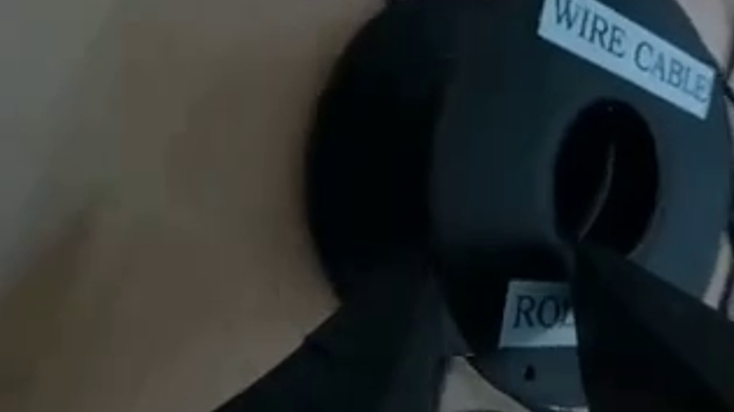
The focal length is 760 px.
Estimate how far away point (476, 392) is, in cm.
14.8
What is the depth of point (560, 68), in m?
0.10
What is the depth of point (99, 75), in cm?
9.9
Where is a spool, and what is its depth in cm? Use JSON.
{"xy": [518, 133], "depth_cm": 9.9}
